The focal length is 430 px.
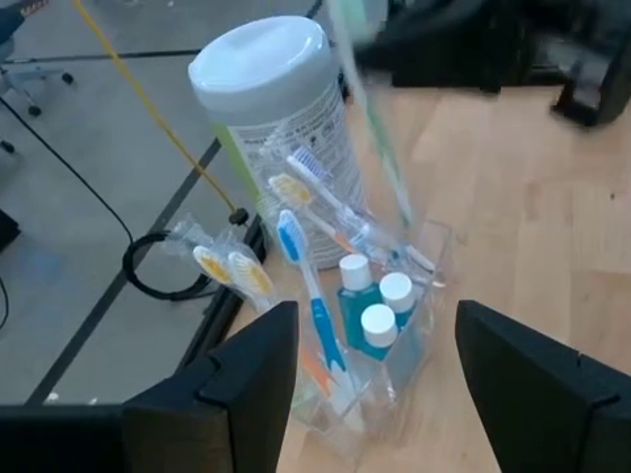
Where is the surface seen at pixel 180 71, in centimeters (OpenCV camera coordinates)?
(-87.7, -107.6, 282.2)

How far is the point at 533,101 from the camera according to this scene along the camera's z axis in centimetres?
51.2

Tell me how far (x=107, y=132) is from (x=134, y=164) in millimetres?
485

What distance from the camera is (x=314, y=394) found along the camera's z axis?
28.0cm

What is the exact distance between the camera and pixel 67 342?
1.59 meters

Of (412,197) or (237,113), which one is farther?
(412,197)

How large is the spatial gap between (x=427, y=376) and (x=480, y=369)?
26.9 cm

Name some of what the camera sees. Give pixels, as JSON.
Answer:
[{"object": "wrapped green toothbrush", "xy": [375, 125]}]

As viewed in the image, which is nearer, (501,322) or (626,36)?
(501,322)

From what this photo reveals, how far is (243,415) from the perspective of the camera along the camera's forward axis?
2.60 inches

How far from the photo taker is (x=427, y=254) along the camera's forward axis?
0.41m

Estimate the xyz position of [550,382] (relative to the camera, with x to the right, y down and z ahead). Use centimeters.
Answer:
(3.7, 2.3, 6.5)

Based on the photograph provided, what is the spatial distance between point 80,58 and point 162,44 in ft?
2.43

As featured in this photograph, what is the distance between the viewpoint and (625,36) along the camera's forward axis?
0.17 metres

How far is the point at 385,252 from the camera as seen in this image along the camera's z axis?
0.32 metres

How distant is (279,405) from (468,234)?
14.52 inches

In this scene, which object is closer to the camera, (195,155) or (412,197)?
(412,197)

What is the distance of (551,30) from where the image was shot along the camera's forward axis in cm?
20.1
